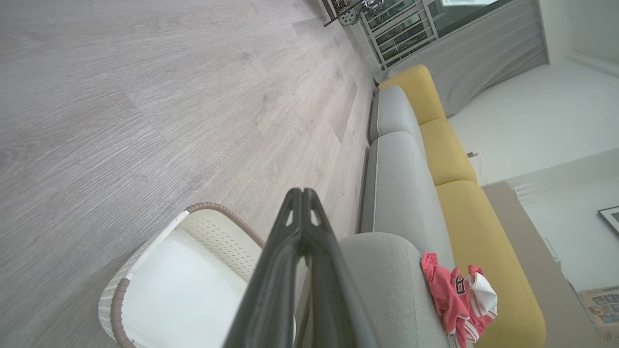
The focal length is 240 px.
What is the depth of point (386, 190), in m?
1.31
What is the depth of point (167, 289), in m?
0.39
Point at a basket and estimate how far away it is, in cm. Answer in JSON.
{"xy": [170, 298], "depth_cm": 38.9}
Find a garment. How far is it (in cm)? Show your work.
Pixel: (465, 295)
Edges: (435, 304), (488, 282)
Size in the image = √((488 - 435)² + (304 - 282)²) = 57 px
Real size ≈ 14.1 cm
Distance = focal length · real size / size in the image = 240 · 14.1 / 57 = 59.4 cm
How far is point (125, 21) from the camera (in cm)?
54.7
